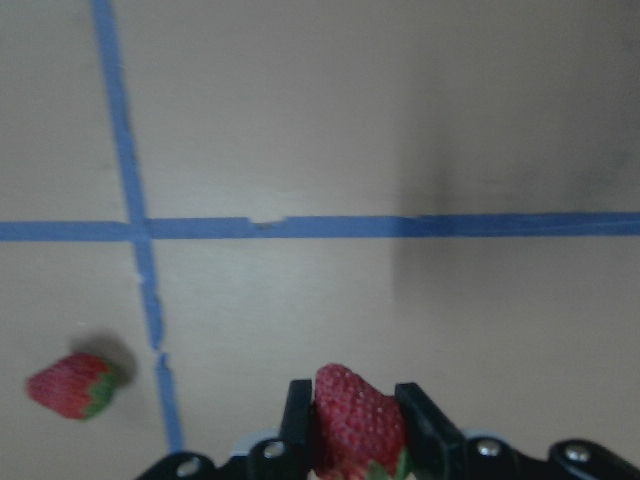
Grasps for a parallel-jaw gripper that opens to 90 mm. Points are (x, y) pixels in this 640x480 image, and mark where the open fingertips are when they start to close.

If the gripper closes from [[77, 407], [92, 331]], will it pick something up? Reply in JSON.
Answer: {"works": true}

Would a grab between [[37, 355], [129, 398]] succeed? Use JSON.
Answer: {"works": true}

